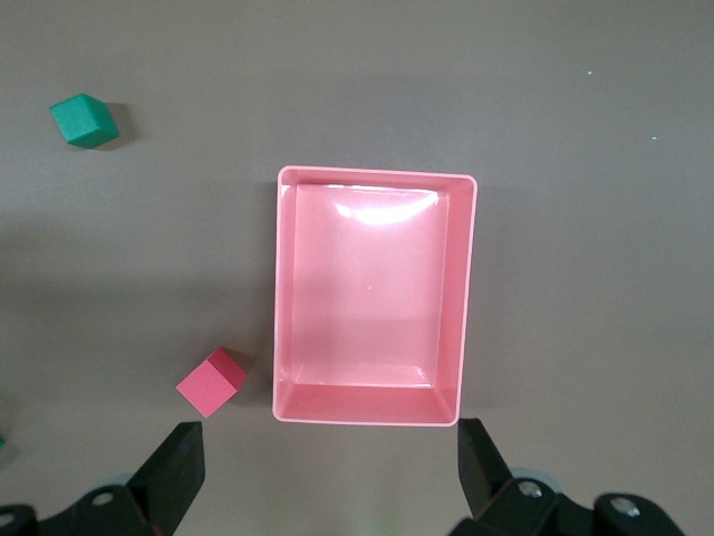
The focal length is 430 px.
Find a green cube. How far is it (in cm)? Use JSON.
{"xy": [83, 117], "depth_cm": 54.5}
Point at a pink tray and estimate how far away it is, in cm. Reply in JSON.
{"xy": [373, 262], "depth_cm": 62.6}
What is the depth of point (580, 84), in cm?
60.2
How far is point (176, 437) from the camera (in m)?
0.136
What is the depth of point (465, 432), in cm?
14.2
